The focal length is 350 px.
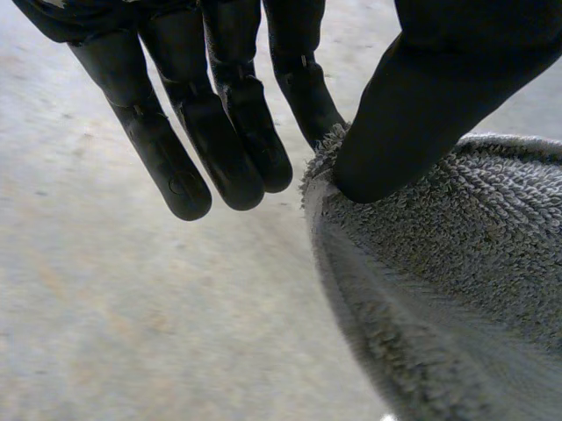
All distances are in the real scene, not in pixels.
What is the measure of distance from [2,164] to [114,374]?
18.05 inches

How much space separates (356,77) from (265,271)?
0.51 m

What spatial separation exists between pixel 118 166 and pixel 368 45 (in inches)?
25.64

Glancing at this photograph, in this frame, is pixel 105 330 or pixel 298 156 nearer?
pixel 105 330

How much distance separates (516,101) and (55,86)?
3.532ft

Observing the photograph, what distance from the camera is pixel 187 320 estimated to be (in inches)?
24.93

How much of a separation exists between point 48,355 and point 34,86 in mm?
540

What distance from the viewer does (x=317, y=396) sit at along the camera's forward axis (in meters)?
0.63

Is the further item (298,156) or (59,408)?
(298,156)

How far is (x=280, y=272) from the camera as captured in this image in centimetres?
67.7

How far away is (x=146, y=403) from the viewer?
0.59 m

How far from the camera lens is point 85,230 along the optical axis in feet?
2.14

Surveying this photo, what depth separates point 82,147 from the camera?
0.69 meters

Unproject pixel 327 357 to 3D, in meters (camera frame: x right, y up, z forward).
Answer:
(0.087, -0.272, 0.647)

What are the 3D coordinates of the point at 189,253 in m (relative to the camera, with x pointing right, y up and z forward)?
(-0.179, -0.078, 0.665)

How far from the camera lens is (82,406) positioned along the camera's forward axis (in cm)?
57.8

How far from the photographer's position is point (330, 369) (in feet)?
2.10

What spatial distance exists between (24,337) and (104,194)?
0.931 feet

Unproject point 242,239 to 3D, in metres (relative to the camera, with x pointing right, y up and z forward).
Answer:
(-0.077, -0.051, 0.685)

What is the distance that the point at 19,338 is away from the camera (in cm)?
59.3
